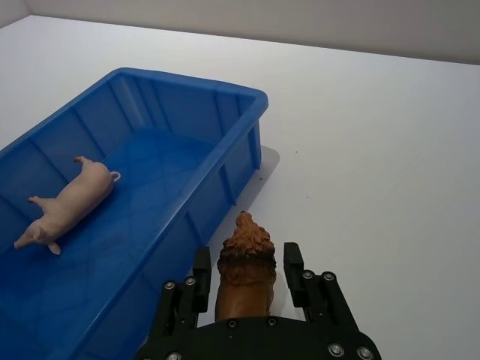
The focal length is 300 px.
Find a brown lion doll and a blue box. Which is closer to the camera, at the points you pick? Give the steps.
Brown lion doll: at (245, 264), depth ~ 16.5 cm
Blue box: at (178, 135), depth ~ 32.7 cm
Compare the depths: 16.5 < 32.7
Closer to the camera: brown lion doll
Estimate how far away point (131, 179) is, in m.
0.29
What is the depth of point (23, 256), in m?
0.25
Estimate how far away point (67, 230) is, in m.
0.25
